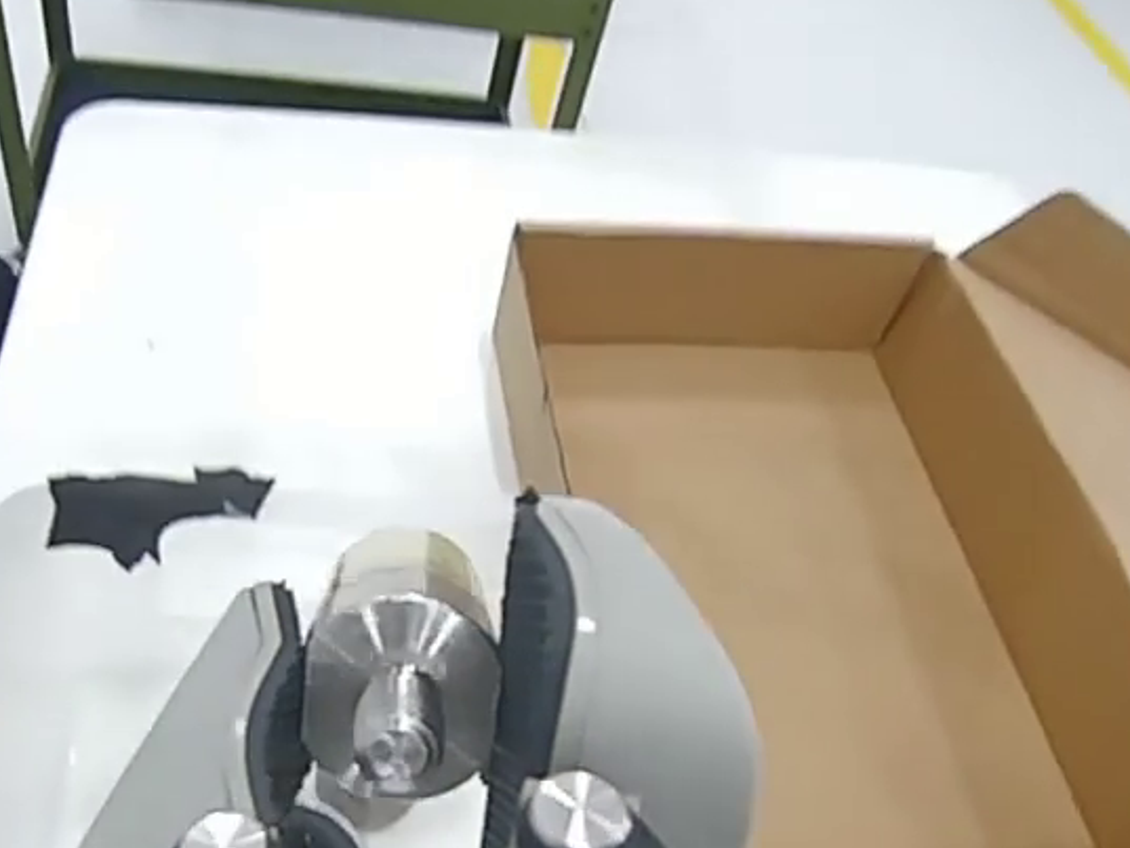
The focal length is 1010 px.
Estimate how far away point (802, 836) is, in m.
0.367
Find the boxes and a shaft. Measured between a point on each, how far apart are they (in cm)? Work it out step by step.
Boxes: pixel (809, 531), depth ≈ 44.9 cm
Shaft: pixel (392, 705), depth ≈ 10.9 cm
Difference in the image plane ≈ 17.2 cm
Depth difference = 44.9 − 10.9 = 34.0 cm
Straight-line distance = √(difference in the image plane² + depth difference²) = √(17.2² + 34.0²) = 38.1 cm
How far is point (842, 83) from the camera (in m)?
1.816
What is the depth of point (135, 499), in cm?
30.6
